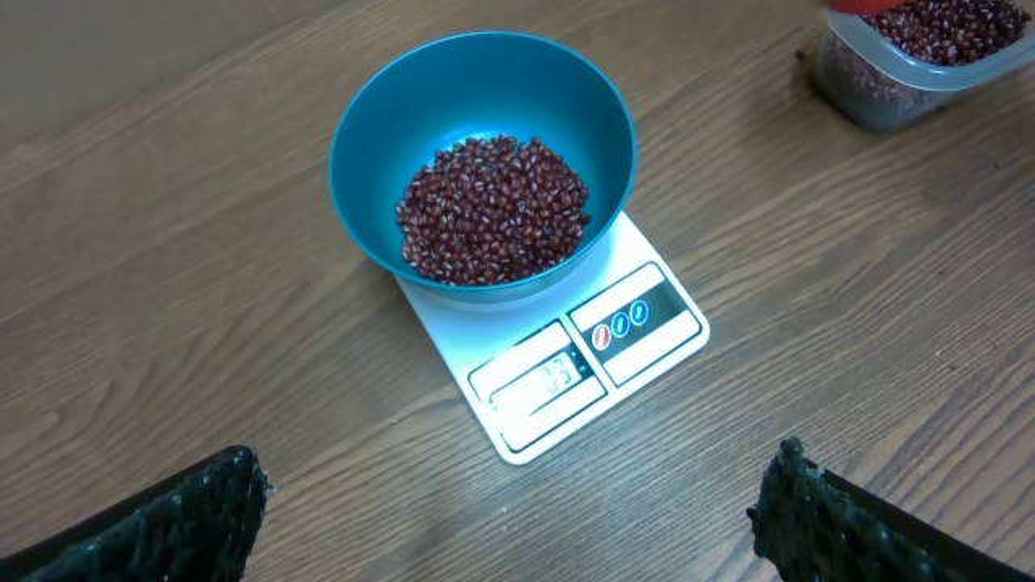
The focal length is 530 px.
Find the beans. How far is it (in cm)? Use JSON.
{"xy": [492, 206], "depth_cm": 32.9}
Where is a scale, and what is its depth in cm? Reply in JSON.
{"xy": [565, 372], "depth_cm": 32.2}
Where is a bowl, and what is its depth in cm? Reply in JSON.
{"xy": [364, 146], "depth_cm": 31.4}
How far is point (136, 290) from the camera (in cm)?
38.4
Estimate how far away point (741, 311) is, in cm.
34.7
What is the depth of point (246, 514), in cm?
9.0
